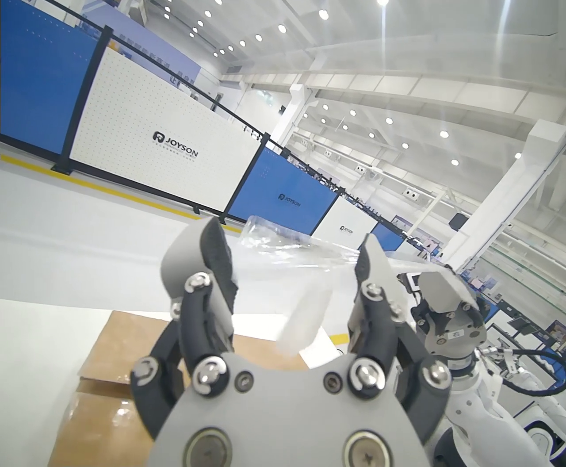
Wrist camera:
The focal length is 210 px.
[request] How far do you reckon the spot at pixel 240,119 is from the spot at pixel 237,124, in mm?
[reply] Straight line: 88 mm.
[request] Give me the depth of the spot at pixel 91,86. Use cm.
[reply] Depth: 144.5 cm.
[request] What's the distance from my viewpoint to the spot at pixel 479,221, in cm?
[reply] Depth: 581.5 cm.
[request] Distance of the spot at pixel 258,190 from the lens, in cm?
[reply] About 260.1 cm.
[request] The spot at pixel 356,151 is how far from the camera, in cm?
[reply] 858.3 cm from the camera.
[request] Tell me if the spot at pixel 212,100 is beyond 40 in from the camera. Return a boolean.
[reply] True
